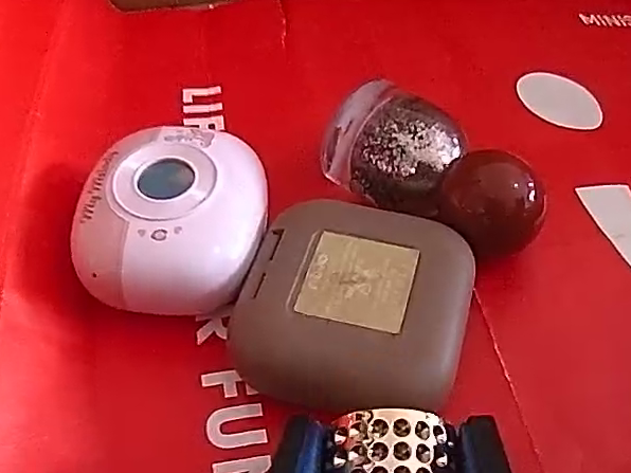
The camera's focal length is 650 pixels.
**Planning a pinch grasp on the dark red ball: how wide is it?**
2.6 cm

